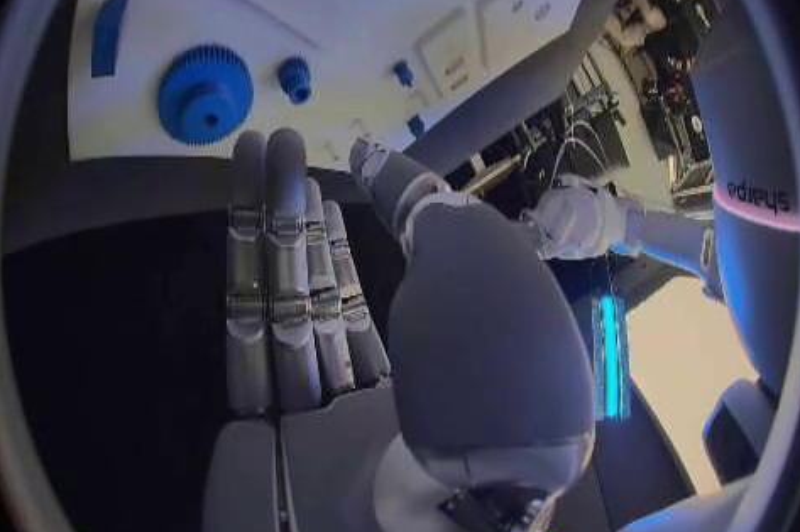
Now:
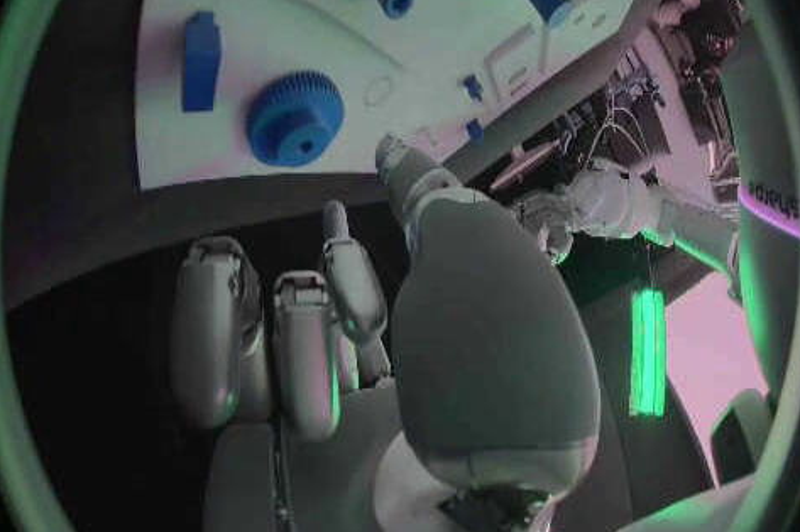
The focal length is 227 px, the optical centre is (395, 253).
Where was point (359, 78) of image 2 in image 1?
[268, 55]
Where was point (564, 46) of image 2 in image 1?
[506, 40]
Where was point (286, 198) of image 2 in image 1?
[214, 187]
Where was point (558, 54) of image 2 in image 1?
[501, 50]
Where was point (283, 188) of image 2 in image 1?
[209, 175]
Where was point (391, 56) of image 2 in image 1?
[299, 31]
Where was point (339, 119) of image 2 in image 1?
[248, 95]
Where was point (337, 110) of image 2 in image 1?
[245, 86]
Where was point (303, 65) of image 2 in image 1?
[207, 38]
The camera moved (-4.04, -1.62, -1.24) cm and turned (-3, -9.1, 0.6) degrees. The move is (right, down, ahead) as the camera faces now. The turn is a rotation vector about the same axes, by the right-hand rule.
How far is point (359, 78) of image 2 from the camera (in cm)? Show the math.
Same point in image 1: (268, 55)
Lens distortion: too large to triangulate
Depth ≈ 12.9 cm
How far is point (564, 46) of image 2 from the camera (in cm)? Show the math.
Same point in image 1: (506, 40)
Lens distortion: too large to triangulate
Depth ≈ 18.1 cm
